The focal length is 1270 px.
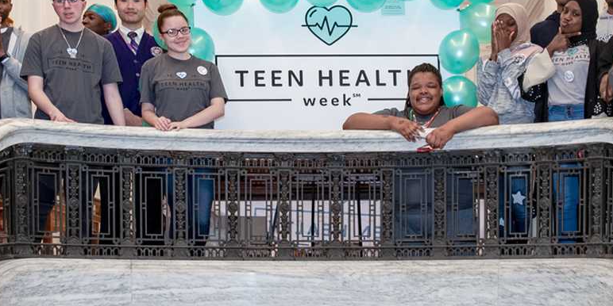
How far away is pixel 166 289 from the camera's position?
639 centimetres

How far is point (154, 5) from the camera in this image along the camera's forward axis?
1958 centimetres

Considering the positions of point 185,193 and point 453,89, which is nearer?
point 185,193

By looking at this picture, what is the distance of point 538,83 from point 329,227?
134 cm

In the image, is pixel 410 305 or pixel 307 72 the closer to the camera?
pixel 410 305

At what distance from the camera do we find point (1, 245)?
621 centimetres

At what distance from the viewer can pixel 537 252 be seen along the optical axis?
249 inches

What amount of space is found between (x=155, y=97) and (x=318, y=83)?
15.8 feet

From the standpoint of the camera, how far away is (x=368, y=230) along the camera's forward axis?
745 centimetres

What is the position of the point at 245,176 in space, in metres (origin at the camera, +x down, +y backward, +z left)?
(0.12, -6.63, 0.31)

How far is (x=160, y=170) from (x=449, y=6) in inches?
239

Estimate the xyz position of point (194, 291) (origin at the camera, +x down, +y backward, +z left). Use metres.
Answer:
(0.69, -6.41, 0.55)

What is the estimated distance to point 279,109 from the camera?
11.8 m

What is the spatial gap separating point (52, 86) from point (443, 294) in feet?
7.57

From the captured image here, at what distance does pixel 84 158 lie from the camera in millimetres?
6465

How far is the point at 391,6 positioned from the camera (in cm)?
1219

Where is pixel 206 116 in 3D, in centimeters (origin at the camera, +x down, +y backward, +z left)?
(-20, -696, 55)

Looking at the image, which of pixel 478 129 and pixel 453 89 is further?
pixel 453 89

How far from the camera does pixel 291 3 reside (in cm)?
1190

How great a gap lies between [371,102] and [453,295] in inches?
225

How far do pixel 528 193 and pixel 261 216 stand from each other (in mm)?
1685
